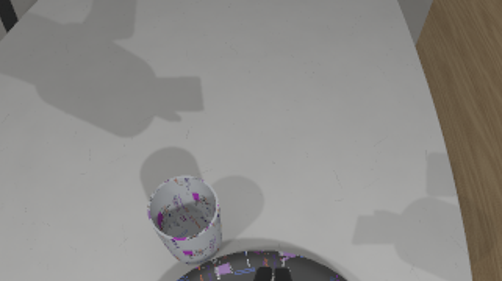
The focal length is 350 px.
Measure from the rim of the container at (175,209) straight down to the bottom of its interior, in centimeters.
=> Approximately 6 centimetres
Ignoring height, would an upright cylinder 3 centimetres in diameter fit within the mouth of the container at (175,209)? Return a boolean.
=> True
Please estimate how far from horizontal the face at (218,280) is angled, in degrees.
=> Approximately 28 deg
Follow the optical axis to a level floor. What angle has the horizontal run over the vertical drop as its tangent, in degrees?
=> Approximately 38 deg
